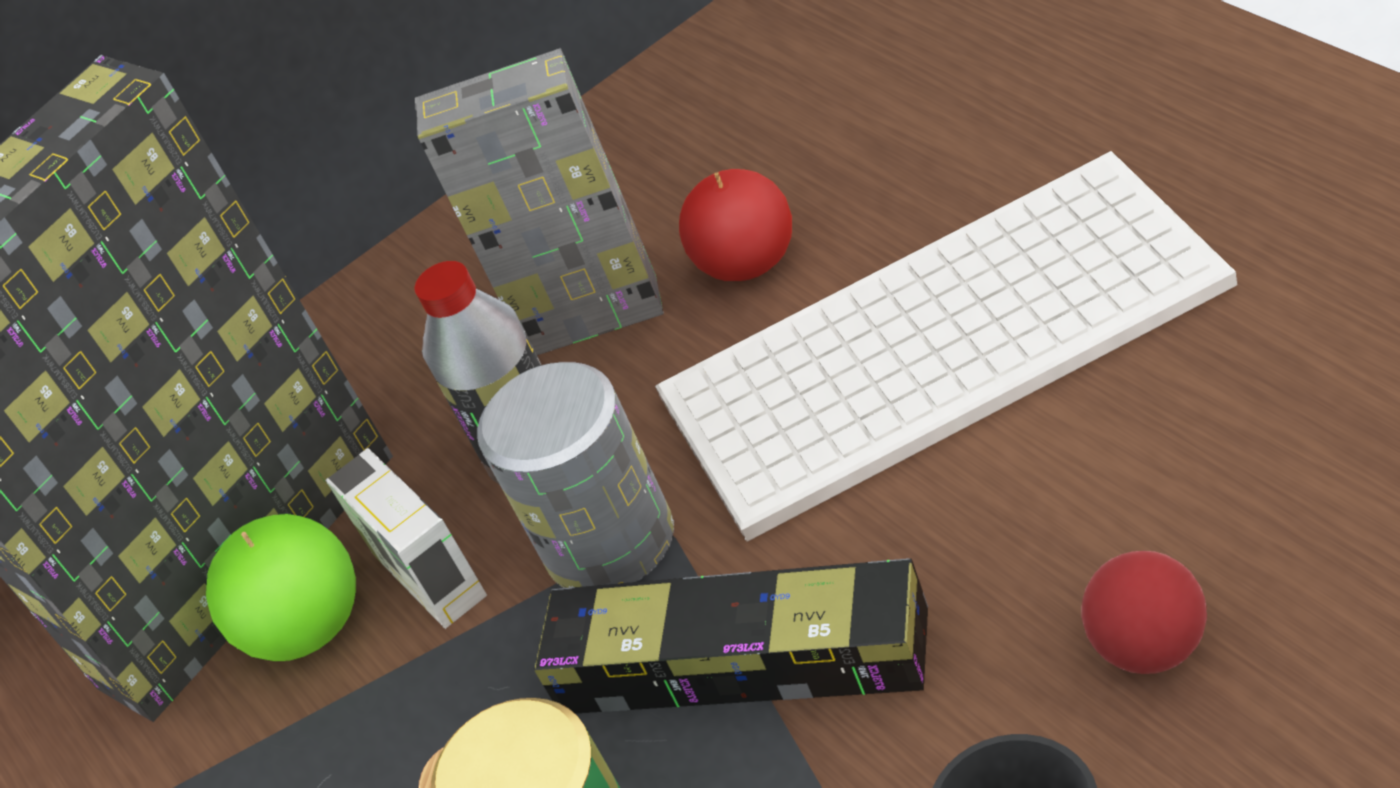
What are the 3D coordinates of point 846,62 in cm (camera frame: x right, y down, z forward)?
(9.7, -21.9, 133.1)

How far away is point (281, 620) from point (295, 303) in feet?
0.572

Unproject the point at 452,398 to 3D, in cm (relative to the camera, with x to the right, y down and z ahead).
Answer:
(-13.6, 0.2, 110.3)

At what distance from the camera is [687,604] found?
997mm

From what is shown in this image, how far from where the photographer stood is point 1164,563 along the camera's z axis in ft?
3.014

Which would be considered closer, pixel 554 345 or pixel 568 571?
pixel 568 571

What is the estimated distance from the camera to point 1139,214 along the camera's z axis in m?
1.129

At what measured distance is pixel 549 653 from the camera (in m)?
1.001

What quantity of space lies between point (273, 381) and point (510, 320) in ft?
0.447

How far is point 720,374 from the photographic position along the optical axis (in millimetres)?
1139

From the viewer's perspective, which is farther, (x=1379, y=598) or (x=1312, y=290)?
(x=1312, y=290)

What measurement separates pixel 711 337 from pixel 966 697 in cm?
31.1

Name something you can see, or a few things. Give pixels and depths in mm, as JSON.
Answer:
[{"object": "box", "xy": [539, 201], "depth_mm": 1141}]

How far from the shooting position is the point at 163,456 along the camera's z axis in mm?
1060

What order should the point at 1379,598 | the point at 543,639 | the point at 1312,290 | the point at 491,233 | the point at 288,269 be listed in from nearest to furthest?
the point at 1379,598, the point at 543,639, the point at 1312,290, the point at 491,233, the point at 288,269

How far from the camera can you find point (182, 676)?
43.78 inches

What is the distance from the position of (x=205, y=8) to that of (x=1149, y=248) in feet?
2.064

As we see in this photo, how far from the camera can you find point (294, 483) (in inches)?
44.83
